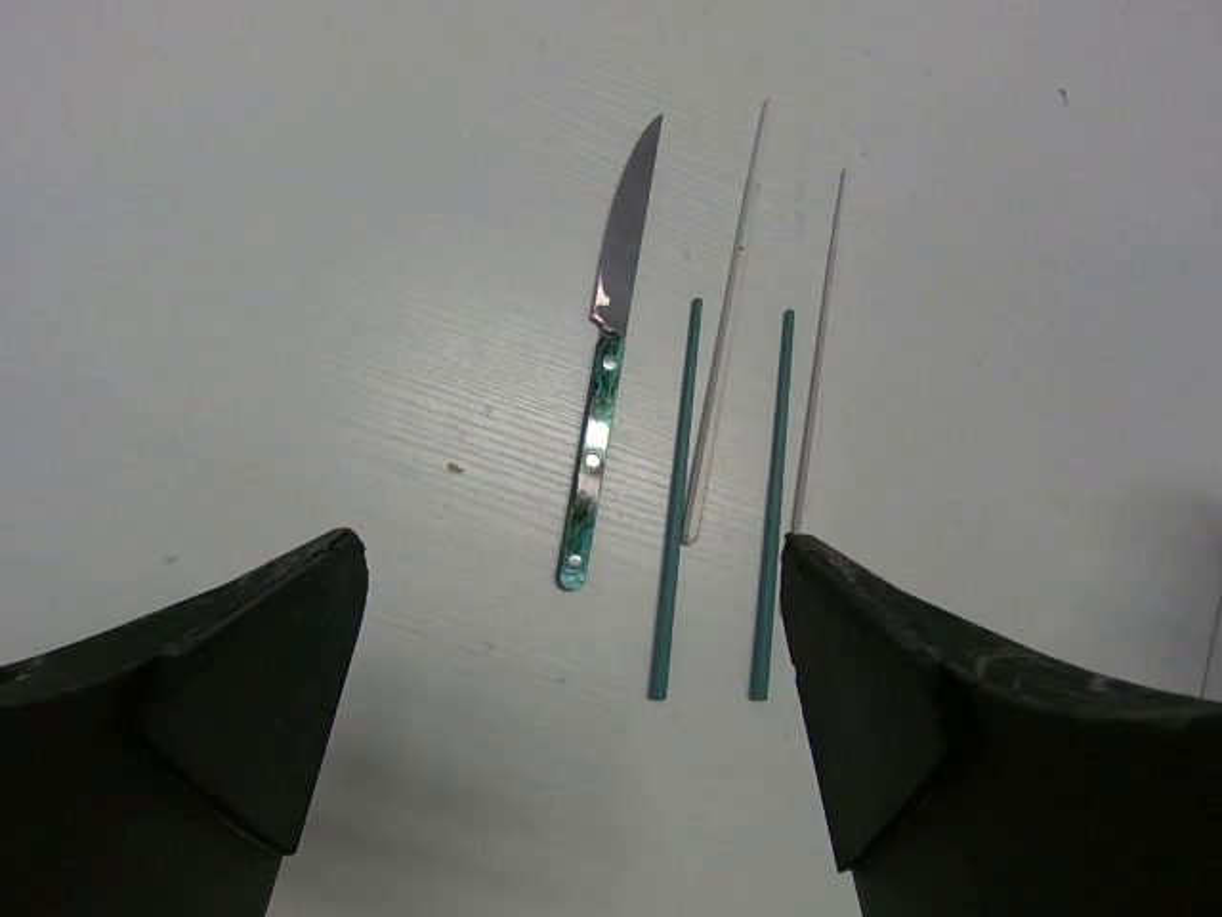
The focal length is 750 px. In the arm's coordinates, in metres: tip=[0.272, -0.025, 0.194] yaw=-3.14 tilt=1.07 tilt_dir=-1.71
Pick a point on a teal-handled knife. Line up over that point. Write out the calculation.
Teal-handled knife: at (625, 220)
Going straight down, the gripper lands at: (484, 573)
Error right in the picture: about 0.062 m
Error up in the picture: about 0.168 m
Picture right, in the arm's axes = (cos(yaw), sin(yaw)) = (cos(-3.14), sin(-3.14)) = (-1.000, -0.002)
Picture up, in the arm's axes = (-sin(yaw), cos(yaw)) = (0.002, -1.000)
Move = error right * picture right + error up * picture up = 0.062 * (-1.000, -0.002) + 0.168 * (0.002, -1.000) = (-0.062, -0.168) m
Goal = tip + move = (0.272, -0.025) + (-0.062, -0.168) = (0.210, -0.193) m
Length of the move = sqrt((-0.062)^2 + (-0.168)^2) = 0.179 m
Lined up before moving (within 0.02 m)? 0.179 >= 0.02, so no
